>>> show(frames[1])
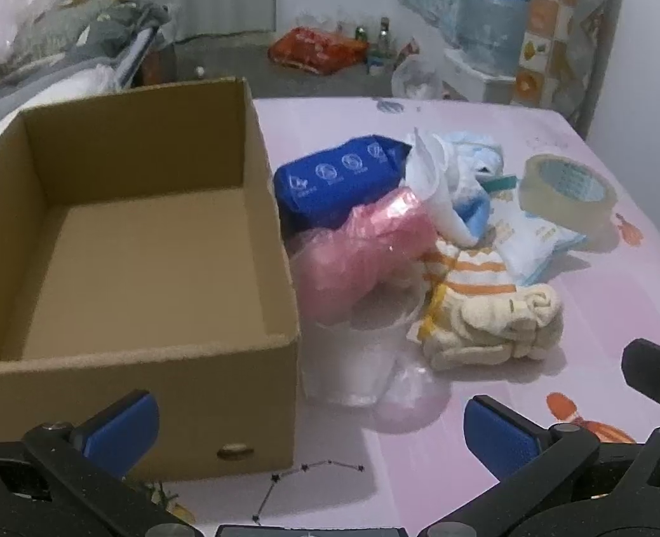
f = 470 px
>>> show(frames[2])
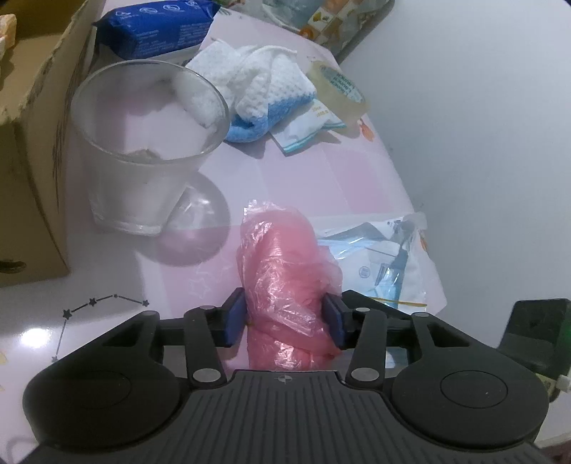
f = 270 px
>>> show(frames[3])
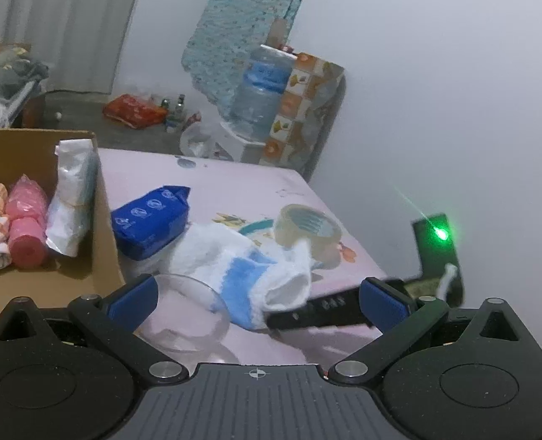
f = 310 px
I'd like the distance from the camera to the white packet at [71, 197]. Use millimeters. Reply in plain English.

The white packet at [71, 197] sits about 259 millimeters away.

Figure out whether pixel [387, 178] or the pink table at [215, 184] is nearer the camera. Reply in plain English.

The pink table at [215, 184] is closer to the camera.

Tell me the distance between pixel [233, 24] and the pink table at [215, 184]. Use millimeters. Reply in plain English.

Estimated: 1723 millimeters.

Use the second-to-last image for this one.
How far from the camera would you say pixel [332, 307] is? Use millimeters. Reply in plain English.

120 millimeters.

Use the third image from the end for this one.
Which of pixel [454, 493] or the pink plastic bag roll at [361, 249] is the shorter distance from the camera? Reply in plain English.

Pixel [454, 493] is closest.

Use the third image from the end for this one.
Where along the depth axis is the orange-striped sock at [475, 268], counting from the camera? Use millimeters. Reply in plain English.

About 329 millimeters from the camera.

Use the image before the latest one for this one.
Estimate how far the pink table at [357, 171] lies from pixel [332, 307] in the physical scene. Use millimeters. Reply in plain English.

roughly 236 millimeters

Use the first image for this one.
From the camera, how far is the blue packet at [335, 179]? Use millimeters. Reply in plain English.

That's 341 millimeters.

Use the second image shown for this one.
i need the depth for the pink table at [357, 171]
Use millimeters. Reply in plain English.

It's roughly 317 millimeters from the lens.

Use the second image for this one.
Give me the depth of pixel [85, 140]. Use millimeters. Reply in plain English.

I'd estimate 74 millimeters.

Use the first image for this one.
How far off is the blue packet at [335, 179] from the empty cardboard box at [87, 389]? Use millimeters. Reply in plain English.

approx 227 millimeters

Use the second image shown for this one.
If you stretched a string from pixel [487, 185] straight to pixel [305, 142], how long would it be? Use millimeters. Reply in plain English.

roughly 673 millimeters

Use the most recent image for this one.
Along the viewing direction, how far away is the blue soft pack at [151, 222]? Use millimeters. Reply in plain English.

Approximately 292 millimeters.

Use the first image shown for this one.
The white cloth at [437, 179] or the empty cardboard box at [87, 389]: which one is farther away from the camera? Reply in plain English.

The white cloth.

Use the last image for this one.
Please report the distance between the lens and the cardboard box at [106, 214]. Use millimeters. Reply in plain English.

Maybe 222 millimeters.

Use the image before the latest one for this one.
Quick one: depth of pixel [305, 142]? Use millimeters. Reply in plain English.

It's about 265 millimeters away.

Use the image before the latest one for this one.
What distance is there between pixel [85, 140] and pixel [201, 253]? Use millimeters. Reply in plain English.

105 millimeters or so.

